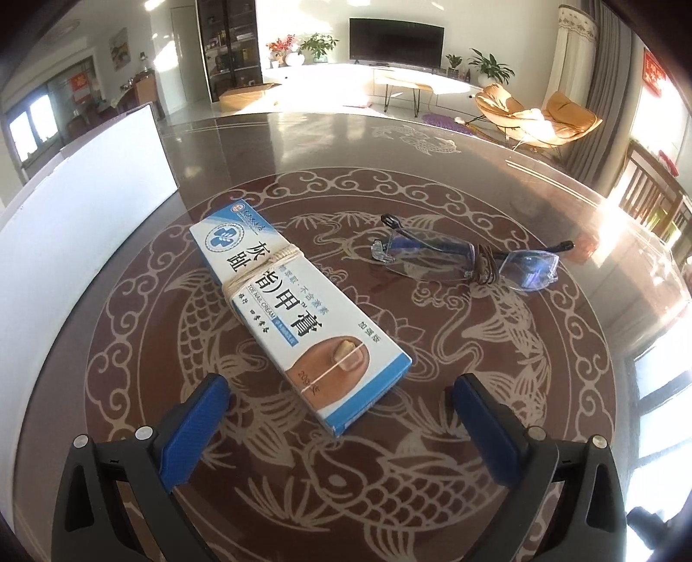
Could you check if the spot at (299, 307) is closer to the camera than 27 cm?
yes
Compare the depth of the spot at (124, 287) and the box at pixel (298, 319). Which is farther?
My answer is the spot at (124, 287).
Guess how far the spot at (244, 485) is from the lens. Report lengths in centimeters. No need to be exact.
Roughly 8 cm from the viewpoint.
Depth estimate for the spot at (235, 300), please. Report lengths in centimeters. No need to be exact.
Roughly 11 cm from the viewpoint.
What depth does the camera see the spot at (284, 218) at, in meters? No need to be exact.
That's 0.18 m.
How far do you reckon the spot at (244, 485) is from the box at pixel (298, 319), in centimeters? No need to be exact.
About 7 cm apart.
